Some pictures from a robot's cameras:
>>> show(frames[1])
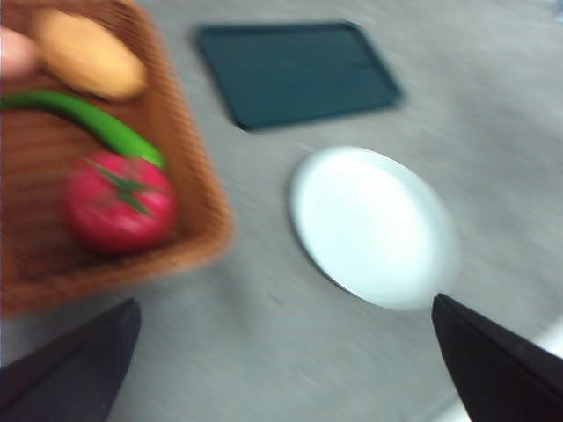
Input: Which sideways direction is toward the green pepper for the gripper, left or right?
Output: left
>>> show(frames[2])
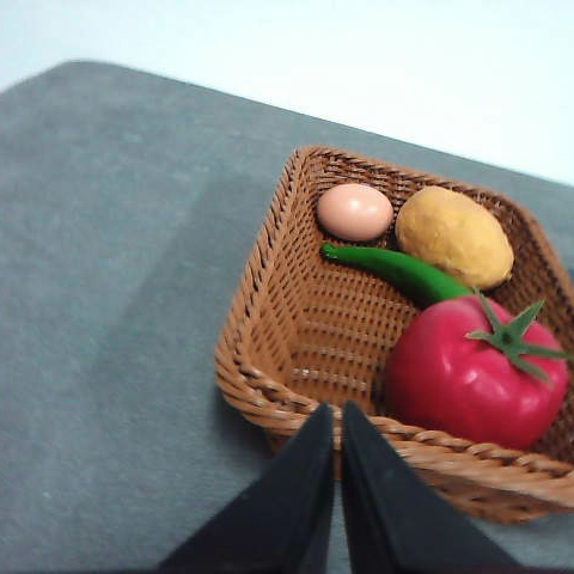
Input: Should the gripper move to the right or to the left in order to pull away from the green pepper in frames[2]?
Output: left
